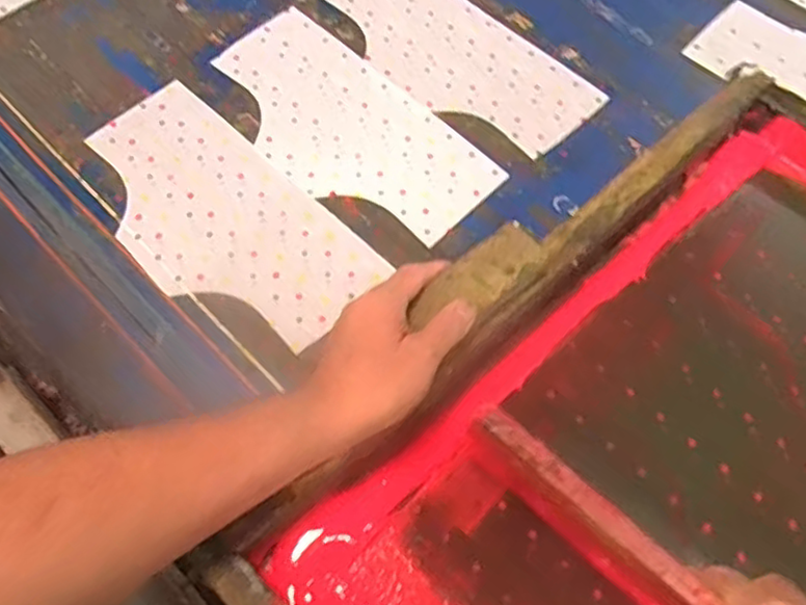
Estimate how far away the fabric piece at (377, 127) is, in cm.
67.0
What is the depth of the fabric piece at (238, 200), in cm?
62.3
